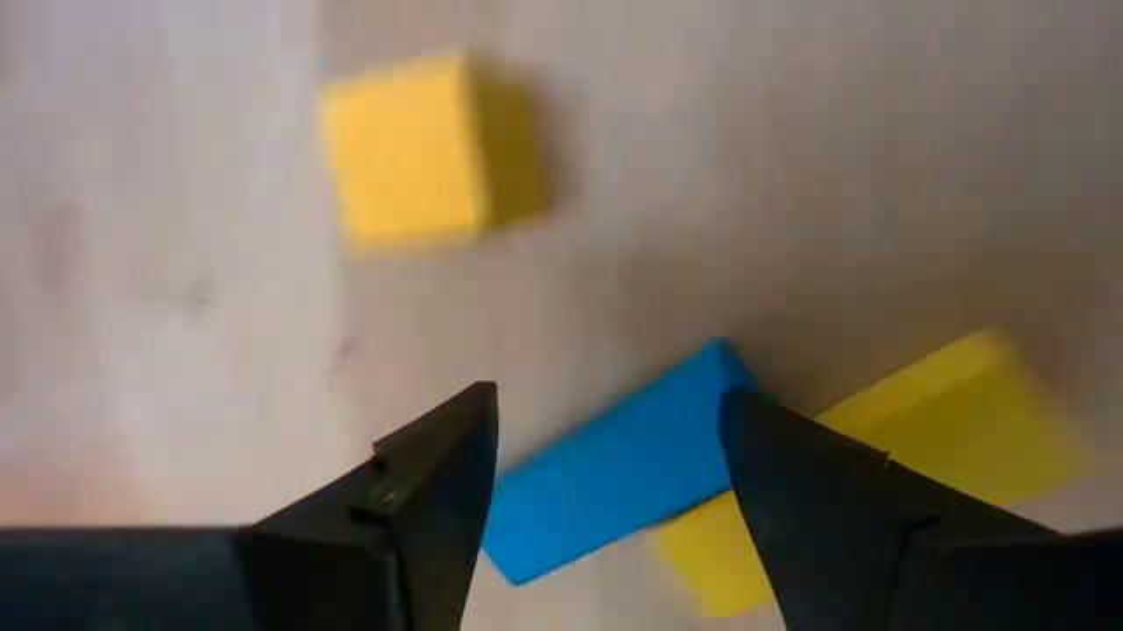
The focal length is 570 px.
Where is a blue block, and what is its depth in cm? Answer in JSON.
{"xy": [613, 472], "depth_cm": 11.7}
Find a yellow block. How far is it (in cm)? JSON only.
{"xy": [913, 437], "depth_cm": 9.6}
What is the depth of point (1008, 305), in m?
0.096
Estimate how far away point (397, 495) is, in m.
0.065
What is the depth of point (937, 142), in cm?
9.3
